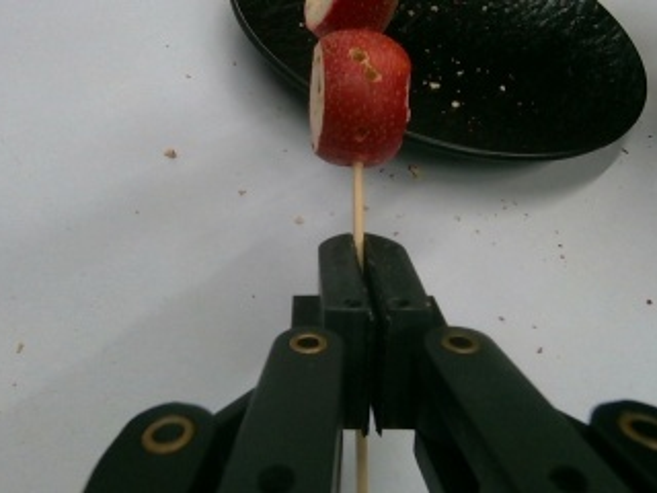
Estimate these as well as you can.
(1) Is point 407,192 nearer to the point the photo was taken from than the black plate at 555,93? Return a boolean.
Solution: True
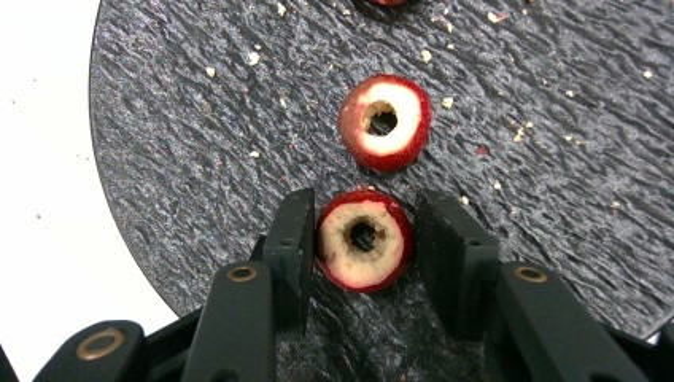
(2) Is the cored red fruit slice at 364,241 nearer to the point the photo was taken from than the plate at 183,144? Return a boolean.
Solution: True
